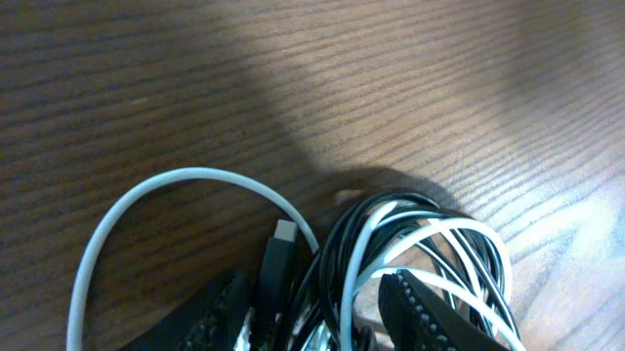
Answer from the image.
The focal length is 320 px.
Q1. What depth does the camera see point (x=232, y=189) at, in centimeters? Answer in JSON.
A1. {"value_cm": 9.6}

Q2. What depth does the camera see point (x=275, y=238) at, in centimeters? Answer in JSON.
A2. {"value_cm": 9.8}

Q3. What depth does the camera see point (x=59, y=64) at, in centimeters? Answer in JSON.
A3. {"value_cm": 7.6}

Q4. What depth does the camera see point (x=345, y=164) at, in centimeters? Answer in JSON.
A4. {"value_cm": 11.3}

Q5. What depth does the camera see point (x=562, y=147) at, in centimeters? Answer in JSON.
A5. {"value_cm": 17.1}

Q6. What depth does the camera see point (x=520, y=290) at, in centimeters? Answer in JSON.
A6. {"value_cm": 16.4}

